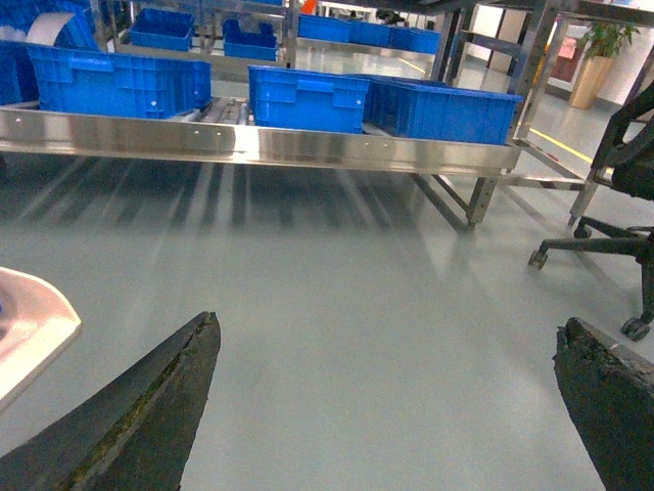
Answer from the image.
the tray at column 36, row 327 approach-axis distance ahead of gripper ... 10.0 cm.
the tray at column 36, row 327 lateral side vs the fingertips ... Left.
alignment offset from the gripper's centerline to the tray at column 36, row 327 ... Left: 18.1 cm, then down: 8.2 cm.
